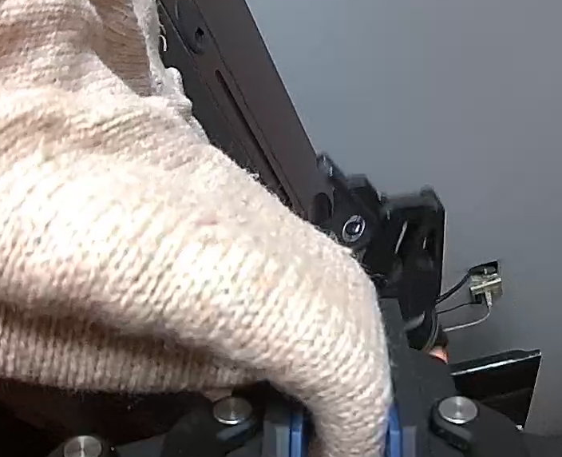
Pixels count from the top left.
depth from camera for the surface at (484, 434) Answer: ~0.074 m
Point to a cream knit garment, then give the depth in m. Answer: (31, 164), 0.072 m
